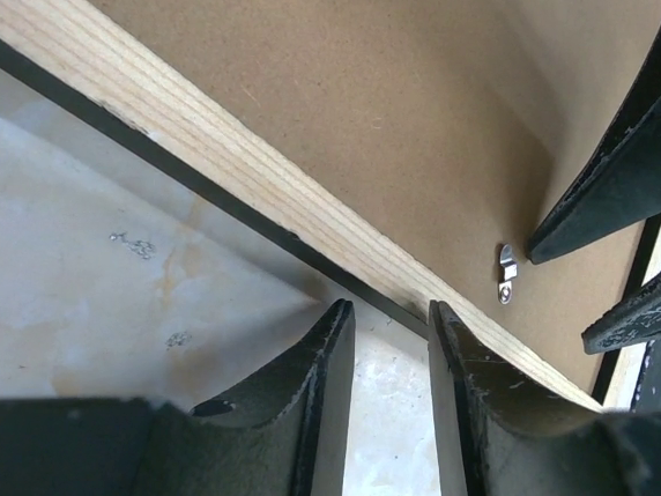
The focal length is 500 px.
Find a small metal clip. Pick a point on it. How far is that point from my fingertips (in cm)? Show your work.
Where the fingertips would meet: pixel (390, 314), depth ≈ 14.9 cm
Small metal clip: pixel (506, 258), depth ≈ 18.7 cm
Forward = object depth - fingertip depth = 18.7 - 14.9 = 3.8 cm
Right of the fingertips ≈ 4.3 cm
Down from the fingertips ≈ -1.6 cm
Straight-line distance = √(forward² + right² + down²) = √(3.8² + 4.3² + (-1.6)²) = 6.0 cm
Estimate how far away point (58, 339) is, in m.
0.107
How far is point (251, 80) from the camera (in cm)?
11.6
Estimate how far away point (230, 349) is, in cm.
13.3
